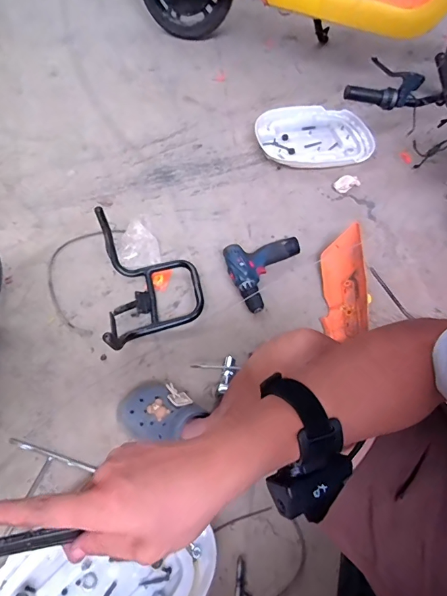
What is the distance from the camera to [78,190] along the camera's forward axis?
3.698 feet

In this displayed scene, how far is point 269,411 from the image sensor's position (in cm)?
29.7

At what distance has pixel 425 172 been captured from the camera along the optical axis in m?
1.232

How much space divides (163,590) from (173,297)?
559 millimetres

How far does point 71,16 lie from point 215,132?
953 millimetres

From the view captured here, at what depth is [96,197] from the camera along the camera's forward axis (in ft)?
3.651

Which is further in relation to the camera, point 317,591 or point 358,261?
point 358,261

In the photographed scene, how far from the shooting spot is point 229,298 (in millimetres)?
963

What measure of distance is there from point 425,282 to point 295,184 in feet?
1.478

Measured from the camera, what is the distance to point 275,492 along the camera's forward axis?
0.325 m

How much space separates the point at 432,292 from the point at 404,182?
0.373m

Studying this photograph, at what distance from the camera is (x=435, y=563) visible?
0.365 m

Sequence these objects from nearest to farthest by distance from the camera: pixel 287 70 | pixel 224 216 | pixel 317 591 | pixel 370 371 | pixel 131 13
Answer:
pixel 370 371 < pixel 317 591 < pixel 224 216 < pixel 287 70 < pixel 131 13

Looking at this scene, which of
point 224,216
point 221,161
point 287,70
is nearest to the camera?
point 224,216

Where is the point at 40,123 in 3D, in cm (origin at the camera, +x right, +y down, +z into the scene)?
(-57.5, -54.7, 126.2)

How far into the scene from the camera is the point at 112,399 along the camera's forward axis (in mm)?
817

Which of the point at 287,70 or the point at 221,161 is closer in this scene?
the point at 221,161

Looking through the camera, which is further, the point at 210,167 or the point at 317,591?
the point at 210,167

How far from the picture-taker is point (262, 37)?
1.618 metres

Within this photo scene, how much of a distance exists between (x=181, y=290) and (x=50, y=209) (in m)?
0.446

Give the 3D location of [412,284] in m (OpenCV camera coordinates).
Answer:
(0.477, -0.033, 1.018)

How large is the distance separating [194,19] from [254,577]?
177.3 centimetres

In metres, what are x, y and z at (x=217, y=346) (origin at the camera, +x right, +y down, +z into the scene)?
(-0.013, 0.108, 0.898)
